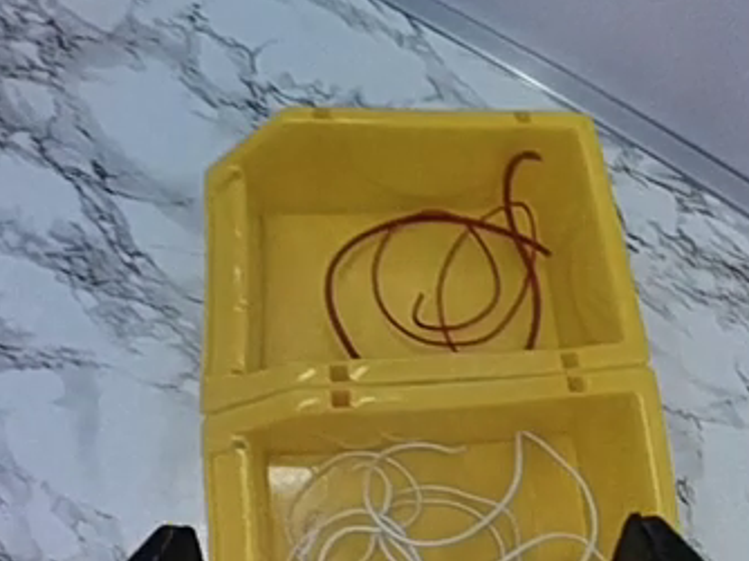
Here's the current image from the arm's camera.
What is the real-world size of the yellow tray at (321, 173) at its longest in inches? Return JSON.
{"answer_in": 7.0}
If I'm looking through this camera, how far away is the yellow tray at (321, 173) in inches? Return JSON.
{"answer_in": 14.2}
